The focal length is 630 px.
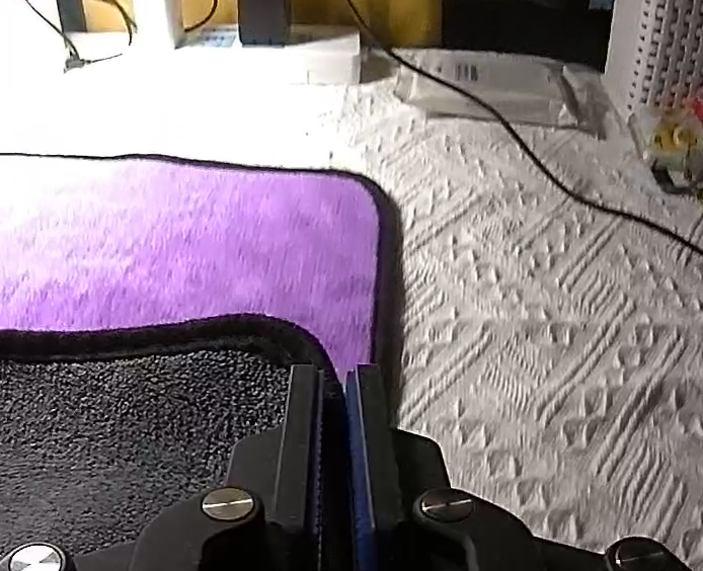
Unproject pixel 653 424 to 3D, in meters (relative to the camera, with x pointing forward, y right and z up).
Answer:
(0.229, 0.122, -0.059)

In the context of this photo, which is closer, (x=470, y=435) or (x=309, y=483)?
(x=309, y=483)

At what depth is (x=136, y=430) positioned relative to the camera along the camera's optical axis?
0.150 metres

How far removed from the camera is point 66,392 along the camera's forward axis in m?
0.159

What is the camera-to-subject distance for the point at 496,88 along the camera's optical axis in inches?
16.54

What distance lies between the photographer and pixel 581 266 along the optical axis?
30.8cm

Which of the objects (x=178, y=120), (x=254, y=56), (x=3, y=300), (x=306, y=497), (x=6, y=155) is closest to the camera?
(x=306, y=497)

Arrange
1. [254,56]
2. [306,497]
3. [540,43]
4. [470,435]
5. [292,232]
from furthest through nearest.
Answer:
[540,43] > [254,56] > [292,232] > [470,435] > [306,497]

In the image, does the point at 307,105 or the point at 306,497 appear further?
the point at 307,105

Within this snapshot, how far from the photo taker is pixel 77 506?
0.135 metres

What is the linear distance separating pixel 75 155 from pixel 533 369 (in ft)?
0.993

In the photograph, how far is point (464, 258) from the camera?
0.312 metres

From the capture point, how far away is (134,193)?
338 millimetres

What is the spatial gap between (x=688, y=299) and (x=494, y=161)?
0.154 metres

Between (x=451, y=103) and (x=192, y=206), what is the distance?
19.8 cm

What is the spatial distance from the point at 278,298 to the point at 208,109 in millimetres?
212

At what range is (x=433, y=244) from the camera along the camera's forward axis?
319 millimetres

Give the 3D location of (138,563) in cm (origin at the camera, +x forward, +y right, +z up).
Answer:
(6.6, -2.5, -3.4)

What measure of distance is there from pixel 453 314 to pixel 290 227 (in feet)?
0.320

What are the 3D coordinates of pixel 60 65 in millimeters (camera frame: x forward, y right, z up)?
(474, -253, 186)

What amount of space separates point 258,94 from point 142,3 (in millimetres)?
118

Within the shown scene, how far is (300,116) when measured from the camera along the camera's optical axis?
0.424 meters

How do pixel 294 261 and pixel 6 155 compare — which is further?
pixel 6 155
